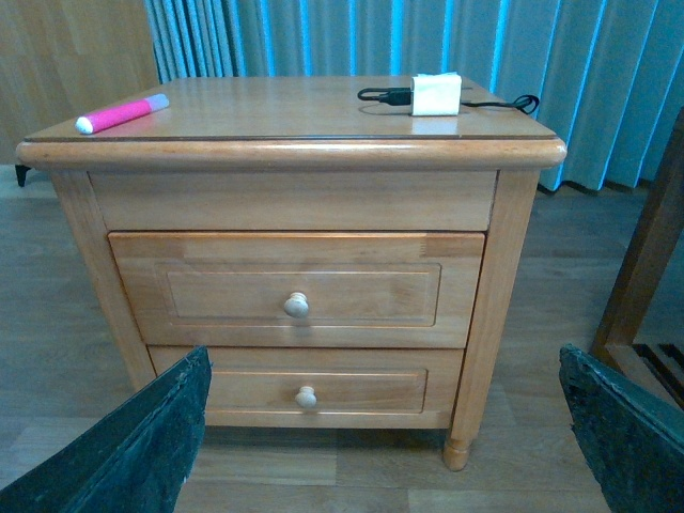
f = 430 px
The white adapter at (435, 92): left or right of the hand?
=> right
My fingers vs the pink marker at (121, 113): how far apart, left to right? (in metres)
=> left by 0.227 m
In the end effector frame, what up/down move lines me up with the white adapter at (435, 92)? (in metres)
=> up by 0.004 m
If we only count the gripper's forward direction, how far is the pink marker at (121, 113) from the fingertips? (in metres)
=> roughly 0.355 m
